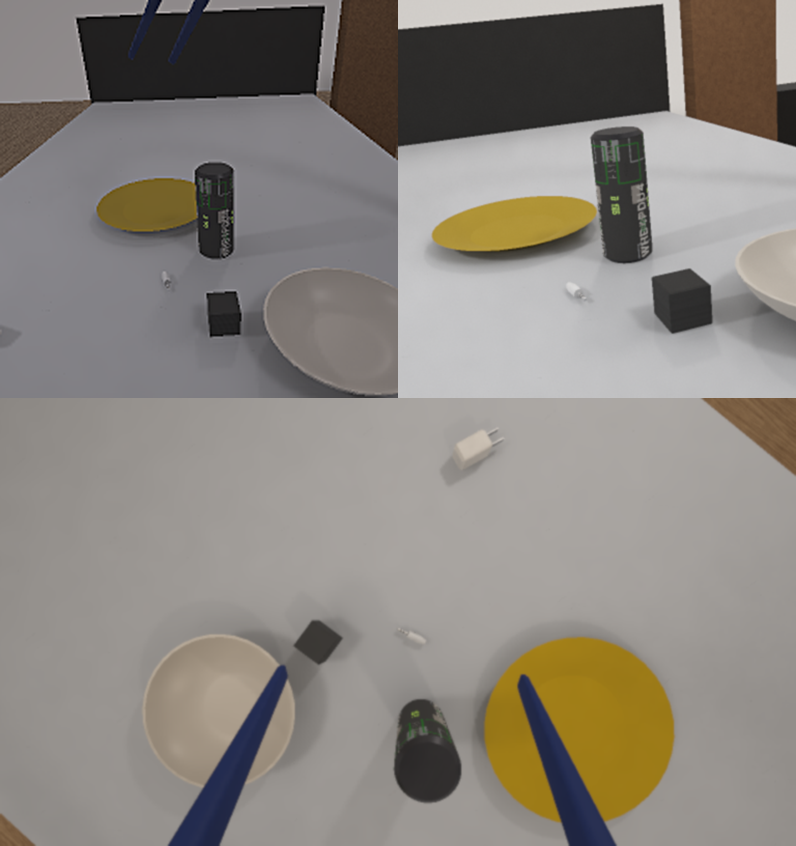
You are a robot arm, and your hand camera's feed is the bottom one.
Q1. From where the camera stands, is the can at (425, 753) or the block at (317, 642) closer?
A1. can

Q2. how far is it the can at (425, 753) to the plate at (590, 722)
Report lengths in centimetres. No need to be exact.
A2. 24

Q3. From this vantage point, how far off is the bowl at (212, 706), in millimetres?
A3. 394

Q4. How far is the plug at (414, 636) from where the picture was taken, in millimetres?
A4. 383

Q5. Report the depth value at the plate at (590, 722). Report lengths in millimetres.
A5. 382

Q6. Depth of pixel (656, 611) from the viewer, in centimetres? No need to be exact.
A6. 38

